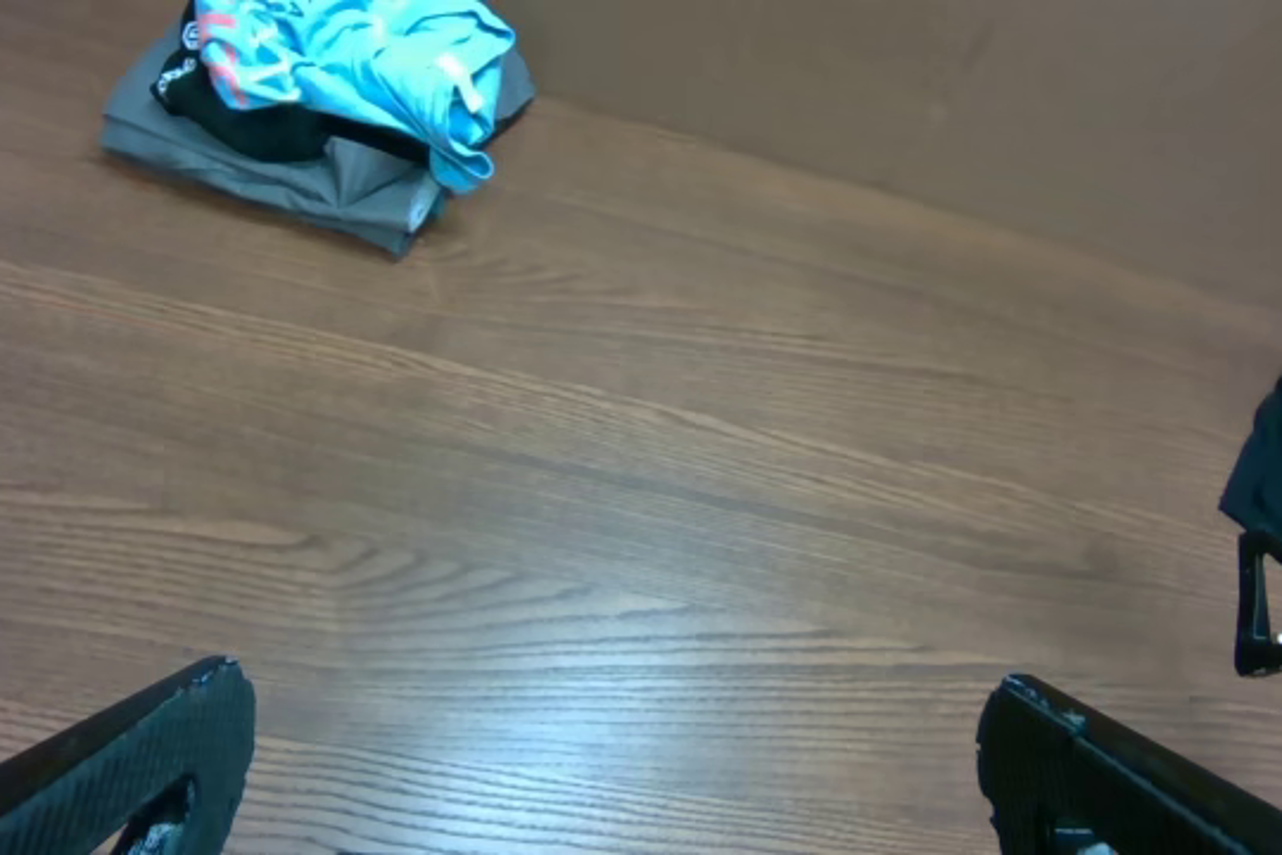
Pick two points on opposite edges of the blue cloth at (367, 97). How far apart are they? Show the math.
Real span ≈ 20.5 cm
Endpoints: (221, 97), (497, 97)
Apparent span = 497 - 221 = 276 px
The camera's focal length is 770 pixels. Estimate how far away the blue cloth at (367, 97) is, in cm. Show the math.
Distance from the camera = focal length · real span / apparent span = 770 · 20.5 / 276 = 57.2 cm
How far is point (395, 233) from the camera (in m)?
0.60
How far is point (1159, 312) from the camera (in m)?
0.89
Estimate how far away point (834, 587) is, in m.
0.57
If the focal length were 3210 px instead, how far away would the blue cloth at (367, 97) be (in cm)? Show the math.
Distance from the camera = focal length · real span / apparent span = 3210 · 20.5 / 276 = 238.4 cm
